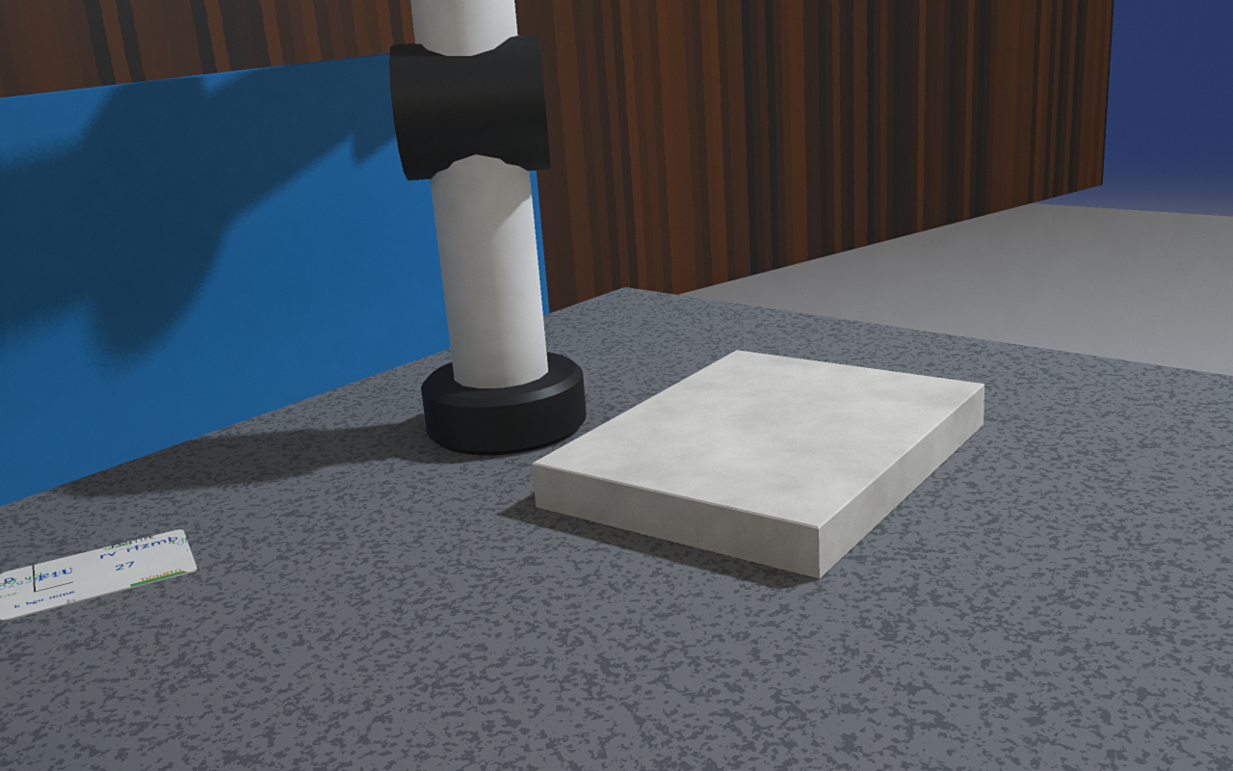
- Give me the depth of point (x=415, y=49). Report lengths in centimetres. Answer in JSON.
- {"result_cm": 63.1}
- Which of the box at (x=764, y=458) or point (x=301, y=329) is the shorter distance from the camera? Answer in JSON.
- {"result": "box at (x=764, y=458)"}
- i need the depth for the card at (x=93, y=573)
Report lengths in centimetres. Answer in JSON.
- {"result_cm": 56.5}
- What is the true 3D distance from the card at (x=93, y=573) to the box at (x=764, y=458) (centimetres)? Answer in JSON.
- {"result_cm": 32.9}
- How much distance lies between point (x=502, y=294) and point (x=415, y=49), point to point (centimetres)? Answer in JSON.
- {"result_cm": 14.0}
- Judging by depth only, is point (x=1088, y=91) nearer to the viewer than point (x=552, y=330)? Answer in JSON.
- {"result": false}
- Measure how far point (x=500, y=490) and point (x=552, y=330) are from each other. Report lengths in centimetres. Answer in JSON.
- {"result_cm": 30.3}
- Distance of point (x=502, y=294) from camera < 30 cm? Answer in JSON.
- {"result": false}
